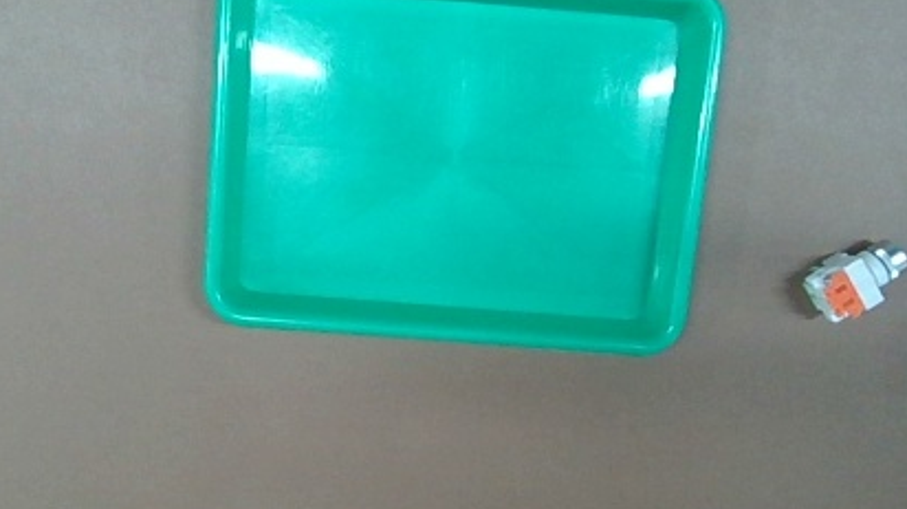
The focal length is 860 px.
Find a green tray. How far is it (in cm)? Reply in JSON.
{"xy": [461, 153], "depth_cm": 60.1}
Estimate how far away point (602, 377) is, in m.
0.631
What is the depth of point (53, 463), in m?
0.637
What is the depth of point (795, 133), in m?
0.602
